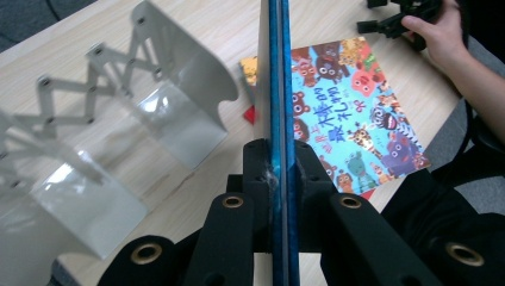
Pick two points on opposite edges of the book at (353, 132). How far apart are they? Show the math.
Actual size ~ 26.3 cm
Edges: (309, 46), (380, 184)
Size in the image = sqrt((380 - 309)**2 + (184 - 46)**2) = 155 px
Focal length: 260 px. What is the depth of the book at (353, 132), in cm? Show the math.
Depth = focal length * actual size / size in the image = 260 * 26.3 / 155 = 44.1 cm
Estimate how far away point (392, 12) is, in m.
0.563
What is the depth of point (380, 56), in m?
0.523
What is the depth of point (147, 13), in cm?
28.1
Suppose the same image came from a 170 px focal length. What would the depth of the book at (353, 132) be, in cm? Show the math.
Depth = focal length * actual size / size in the image = 170 * 26.3 / 155 = 28.8 cm
